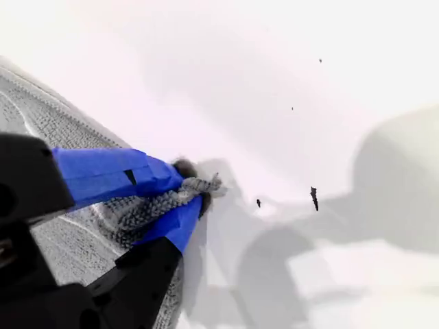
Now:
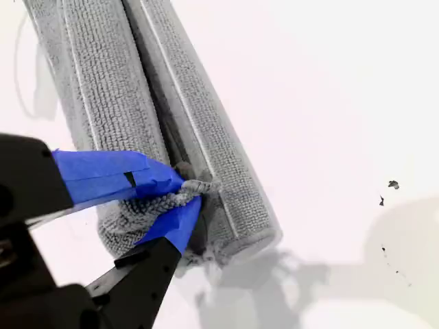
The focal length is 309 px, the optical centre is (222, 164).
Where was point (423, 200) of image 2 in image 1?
out of view
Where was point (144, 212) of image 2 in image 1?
moved
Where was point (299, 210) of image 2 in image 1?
out of view
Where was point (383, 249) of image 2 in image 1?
out of view
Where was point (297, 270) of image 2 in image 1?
out of view
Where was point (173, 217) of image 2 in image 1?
on the gripper
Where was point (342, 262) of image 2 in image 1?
out of view
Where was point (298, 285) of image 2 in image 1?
out of view
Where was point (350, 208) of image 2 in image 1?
out of view
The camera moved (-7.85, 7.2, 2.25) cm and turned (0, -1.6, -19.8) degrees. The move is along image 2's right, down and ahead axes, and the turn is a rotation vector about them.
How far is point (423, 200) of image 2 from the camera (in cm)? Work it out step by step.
Match in image 1: out of view, so can't triangulate
Depth by eye ≈ 11.1 cm
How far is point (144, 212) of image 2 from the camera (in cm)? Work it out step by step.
Match in image 1: it moved, so can't triangulate
Depth by eye ≈ 11.8 cm
